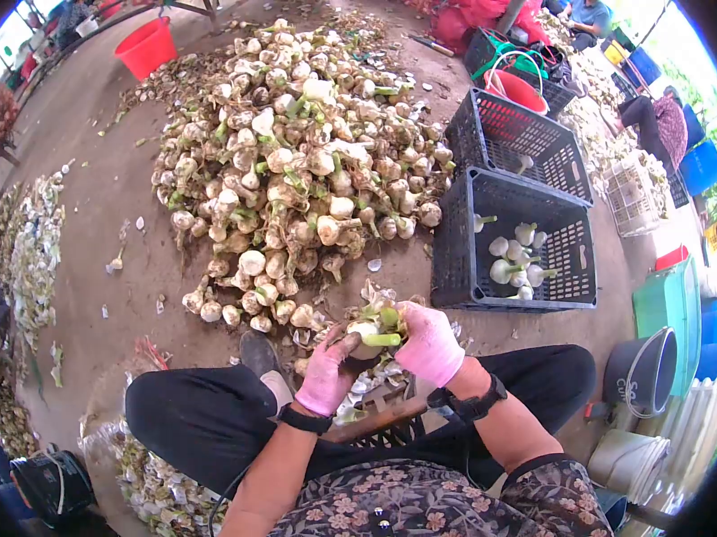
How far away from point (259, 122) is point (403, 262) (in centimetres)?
51.2

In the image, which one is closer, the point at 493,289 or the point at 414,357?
the point at 414,357

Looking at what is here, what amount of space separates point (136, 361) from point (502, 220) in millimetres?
1153

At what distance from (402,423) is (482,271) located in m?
0.476

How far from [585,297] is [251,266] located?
0.876 m

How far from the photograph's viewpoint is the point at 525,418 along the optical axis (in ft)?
0.844

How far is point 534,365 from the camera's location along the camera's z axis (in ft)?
1.248

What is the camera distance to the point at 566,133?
2.193ft

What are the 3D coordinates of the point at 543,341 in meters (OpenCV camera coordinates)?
(0.615, 0.243, 0.738)

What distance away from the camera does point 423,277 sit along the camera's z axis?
28.64 inches

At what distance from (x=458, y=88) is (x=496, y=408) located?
1138mm

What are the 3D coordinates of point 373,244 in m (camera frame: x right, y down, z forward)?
(0.040, -0.062, 0.713)

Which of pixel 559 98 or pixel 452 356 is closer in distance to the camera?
pixel 452 356

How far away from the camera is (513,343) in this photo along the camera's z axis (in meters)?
0.716

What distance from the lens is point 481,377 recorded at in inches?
11.59

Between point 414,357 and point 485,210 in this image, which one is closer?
point 414,357

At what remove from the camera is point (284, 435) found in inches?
11.23

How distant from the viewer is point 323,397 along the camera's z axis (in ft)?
1.039

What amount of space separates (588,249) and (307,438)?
0.810m

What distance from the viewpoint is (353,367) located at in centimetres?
36.7

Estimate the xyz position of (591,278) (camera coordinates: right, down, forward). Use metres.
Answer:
(0.646, 0.029, 0.558)

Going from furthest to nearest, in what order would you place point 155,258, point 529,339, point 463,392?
point 529,339, point 155,258, point 463,392

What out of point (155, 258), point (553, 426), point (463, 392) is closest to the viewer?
point (463, 392)
